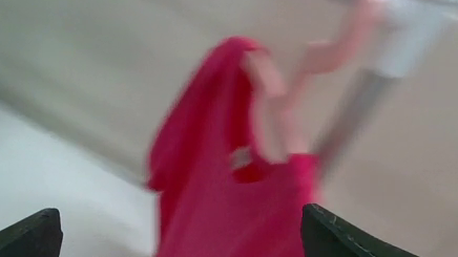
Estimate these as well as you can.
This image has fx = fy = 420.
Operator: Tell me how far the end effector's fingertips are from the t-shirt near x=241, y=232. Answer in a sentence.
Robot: The t-shirt near x=241, y=232 sits 7.9 inches from the gripper's fingertips.
